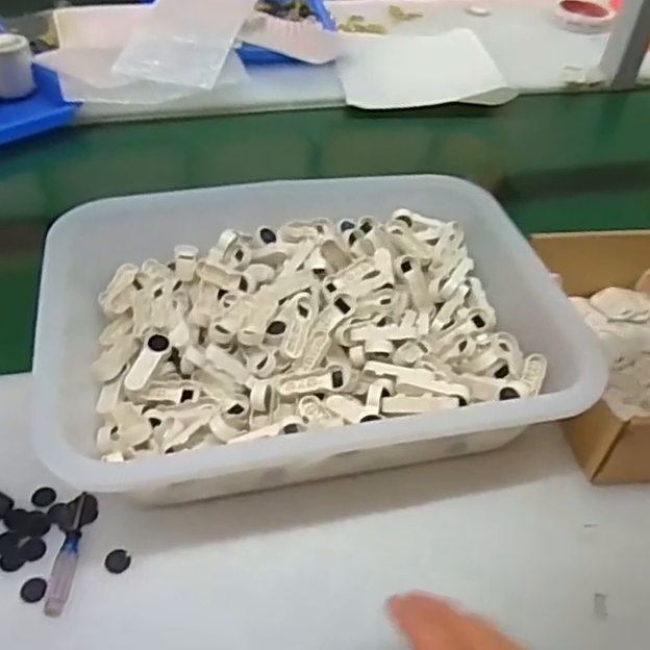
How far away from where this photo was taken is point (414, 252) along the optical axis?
1.815ft

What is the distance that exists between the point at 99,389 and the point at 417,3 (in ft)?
2.898

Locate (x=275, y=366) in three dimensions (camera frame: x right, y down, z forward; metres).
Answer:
(-0.035, 0.029, 0.474)

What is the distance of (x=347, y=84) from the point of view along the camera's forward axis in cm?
87.5

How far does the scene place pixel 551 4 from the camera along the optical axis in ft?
3.549

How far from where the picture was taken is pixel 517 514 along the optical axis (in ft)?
1.503

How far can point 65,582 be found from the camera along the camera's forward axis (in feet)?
1.289

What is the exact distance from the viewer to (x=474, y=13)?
3.592ft

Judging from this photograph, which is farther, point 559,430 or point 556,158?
point 556,158

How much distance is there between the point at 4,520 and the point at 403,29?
903mm

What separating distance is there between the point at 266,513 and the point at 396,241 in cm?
24.2

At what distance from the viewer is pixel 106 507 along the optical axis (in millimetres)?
438

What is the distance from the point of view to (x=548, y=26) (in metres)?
1.057

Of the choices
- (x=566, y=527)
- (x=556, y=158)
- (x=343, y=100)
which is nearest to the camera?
(x=566, y=527)

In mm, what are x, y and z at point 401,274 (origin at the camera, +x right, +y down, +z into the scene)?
(61, -40, 541)

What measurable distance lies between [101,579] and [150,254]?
0.862 ft

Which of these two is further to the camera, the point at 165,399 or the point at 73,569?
the point at 165,399

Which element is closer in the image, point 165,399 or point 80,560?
point 80,560

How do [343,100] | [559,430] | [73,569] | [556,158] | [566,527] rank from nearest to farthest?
[73,569] → [566,527] → [559,430] → [343,100] → [556,158]

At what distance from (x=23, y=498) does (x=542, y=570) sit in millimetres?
332

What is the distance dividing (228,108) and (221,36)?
0.317ft

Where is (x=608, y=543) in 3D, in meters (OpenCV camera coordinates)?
(0.181, 0.139, 0.432)

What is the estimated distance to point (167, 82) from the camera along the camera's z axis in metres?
0.807
